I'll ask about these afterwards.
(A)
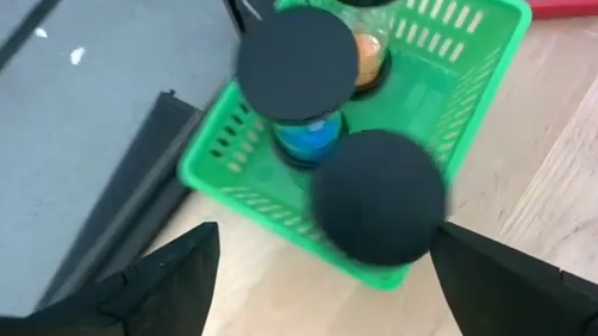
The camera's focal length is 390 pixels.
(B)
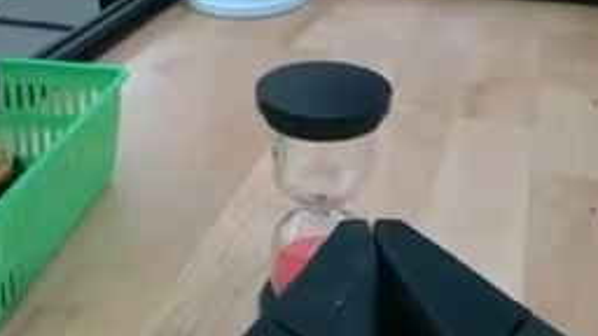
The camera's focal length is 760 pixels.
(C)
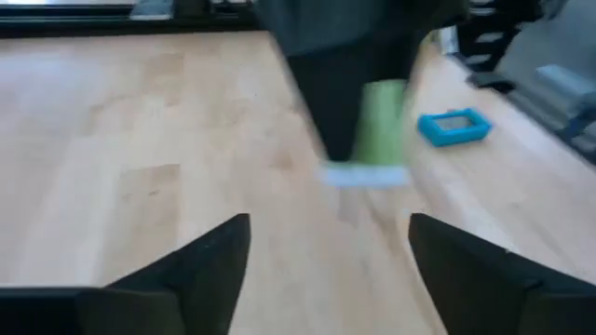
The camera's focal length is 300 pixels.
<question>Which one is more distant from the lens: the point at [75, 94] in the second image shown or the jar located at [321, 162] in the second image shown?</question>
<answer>The point at [75, 94] in the second image shown is further away.</answer>
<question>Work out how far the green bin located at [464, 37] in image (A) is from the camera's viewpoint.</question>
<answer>Somewhere near 20.5 centimetres.</answer>
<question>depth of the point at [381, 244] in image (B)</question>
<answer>9.6 centimetres or so.</answer>
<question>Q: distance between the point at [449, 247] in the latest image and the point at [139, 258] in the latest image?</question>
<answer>Roughly 18.3 centimetres.</answer>
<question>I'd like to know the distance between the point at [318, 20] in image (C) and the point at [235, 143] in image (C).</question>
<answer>Somewhere around 19.9 centimetres.</answer>
